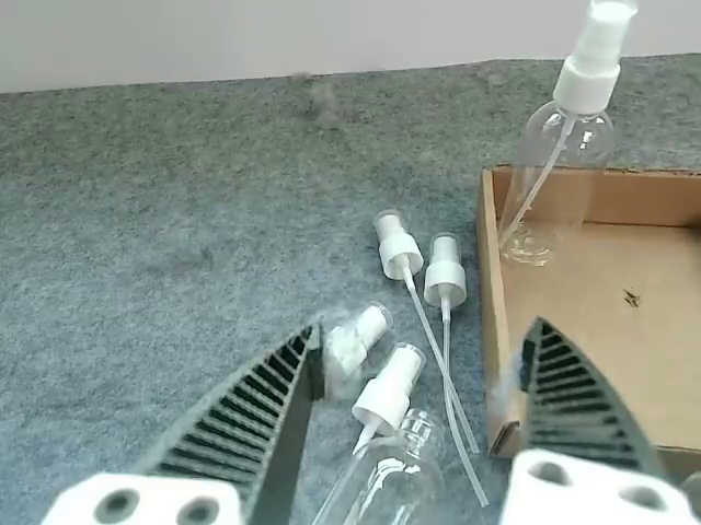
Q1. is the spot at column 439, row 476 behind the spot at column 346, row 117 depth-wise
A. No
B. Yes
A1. A

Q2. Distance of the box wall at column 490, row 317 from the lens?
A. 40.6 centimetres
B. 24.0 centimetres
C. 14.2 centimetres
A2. B

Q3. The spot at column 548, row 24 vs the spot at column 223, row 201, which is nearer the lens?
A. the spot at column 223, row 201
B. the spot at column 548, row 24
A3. A

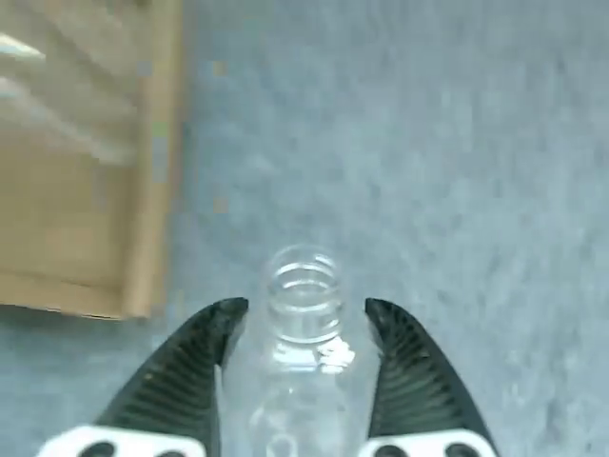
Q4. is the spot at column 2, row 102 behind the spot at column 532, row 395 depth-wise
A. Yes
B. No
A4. B

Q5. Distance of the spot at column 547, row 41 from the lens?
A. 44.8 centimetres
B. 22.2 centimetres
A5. B

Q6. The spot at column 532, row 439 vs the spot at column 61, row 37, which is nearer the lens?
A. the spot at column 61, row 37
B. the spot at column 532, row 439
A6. A

